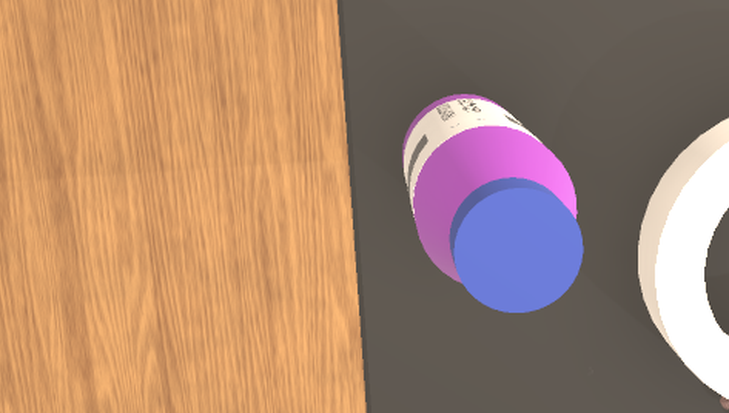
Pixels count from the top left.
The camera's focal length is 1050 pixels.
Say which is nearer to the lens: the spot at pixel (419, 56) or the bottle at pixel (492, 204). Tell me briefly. That would be the bottle at pixel (492, 204).
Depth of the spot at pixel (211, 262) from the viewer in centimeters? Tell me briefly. I'd say 103.4 centimetres.
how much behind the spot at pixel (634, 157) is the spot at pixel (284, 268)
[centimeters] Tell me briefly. 66.0 centimetres.
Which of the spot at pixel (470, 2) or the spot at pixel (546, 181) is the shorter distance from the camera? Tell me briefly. Going with the spot at pixel (546, 181).
